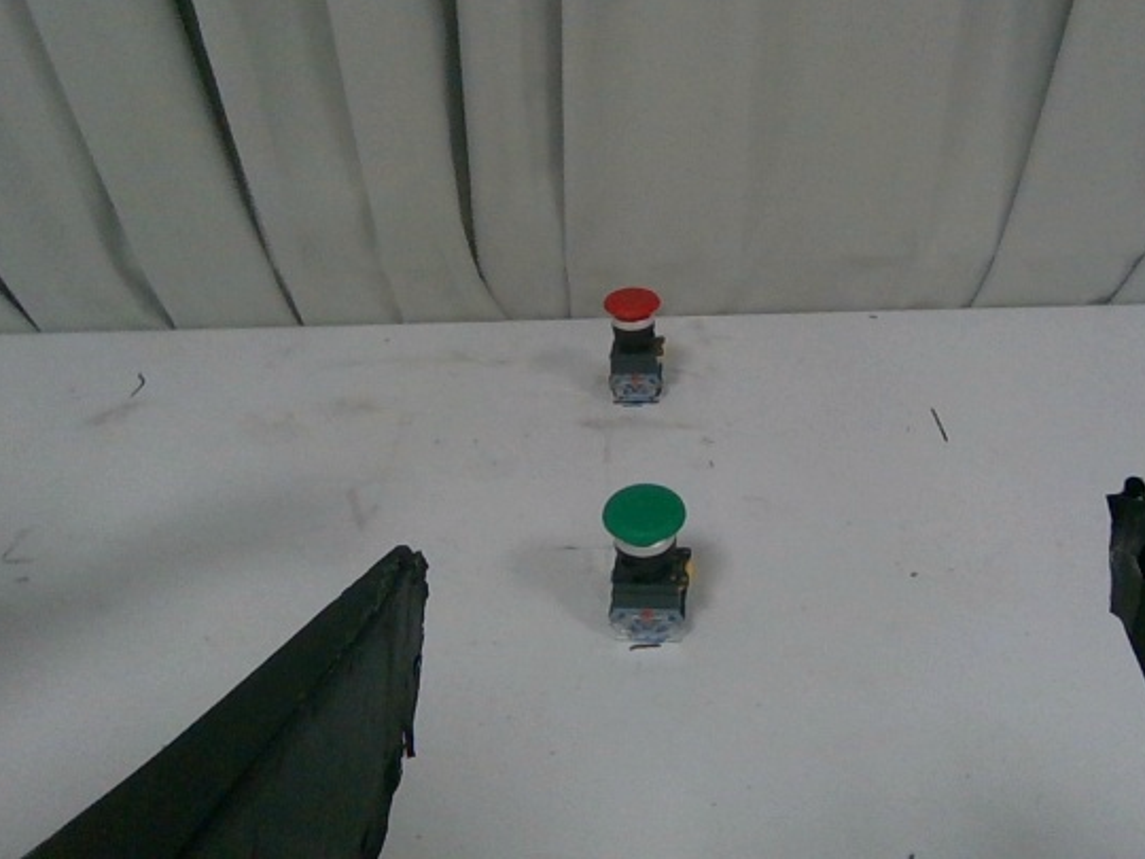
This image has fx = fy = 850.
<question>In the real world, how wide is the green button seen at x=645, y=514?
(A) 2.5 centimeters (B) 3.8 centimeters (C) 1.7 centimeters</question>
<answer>B</answer>
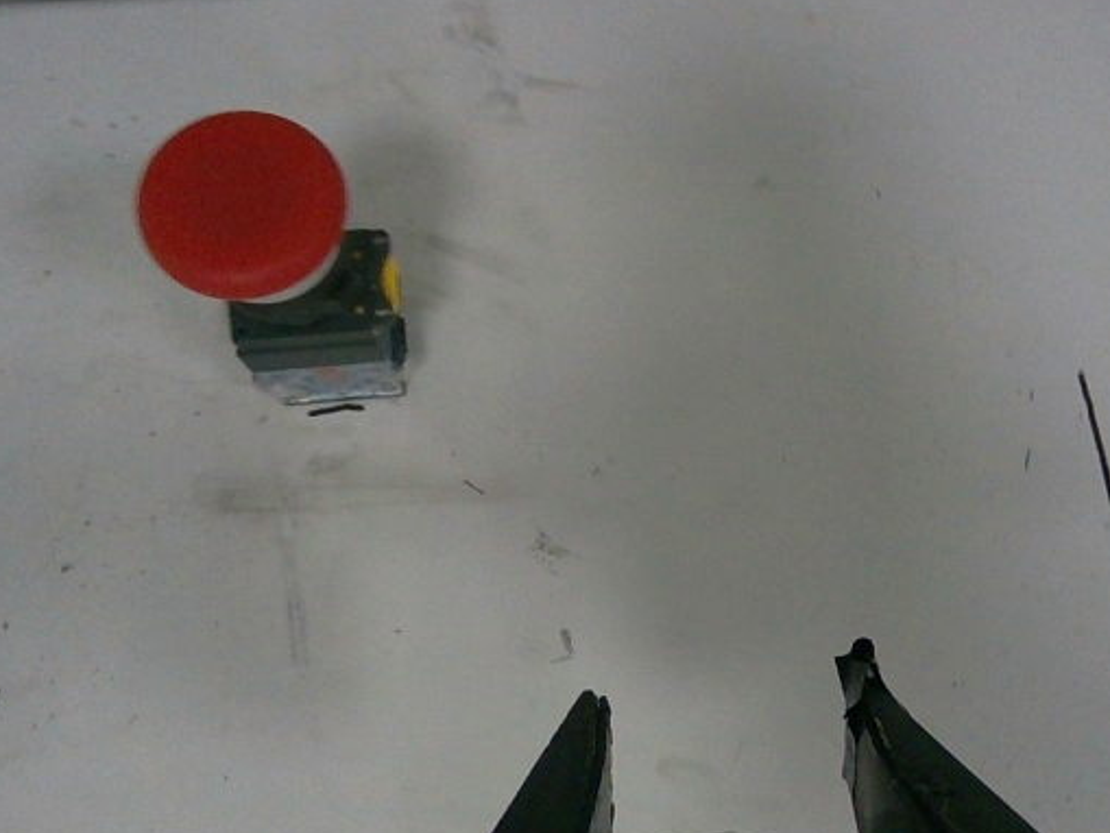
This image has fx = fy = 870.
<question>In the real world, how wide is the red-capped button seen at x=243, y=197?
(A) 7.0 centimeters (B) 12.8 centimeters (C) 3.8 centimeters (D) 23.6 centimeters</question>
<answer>C</answer>
